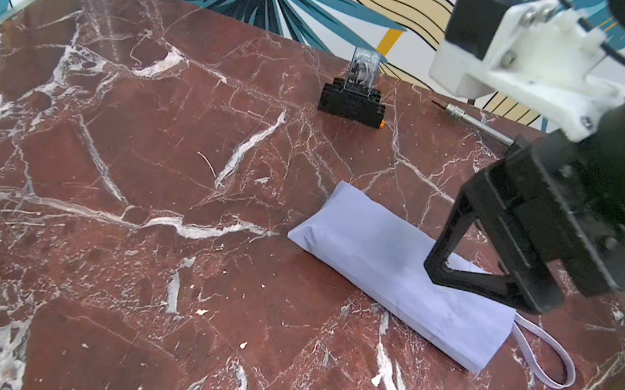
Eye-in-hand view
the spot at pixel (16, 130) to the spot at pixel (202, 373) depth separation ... 10.0 centimeters
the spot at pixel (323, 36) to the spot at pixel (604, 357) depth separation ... 23.8 centimeters
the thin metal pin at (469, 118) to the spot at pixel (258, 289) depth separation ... 18.2 centimeters
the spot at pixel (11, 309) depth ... 25.0 centimeters
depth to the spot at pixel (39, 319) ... 25.0 centimeters
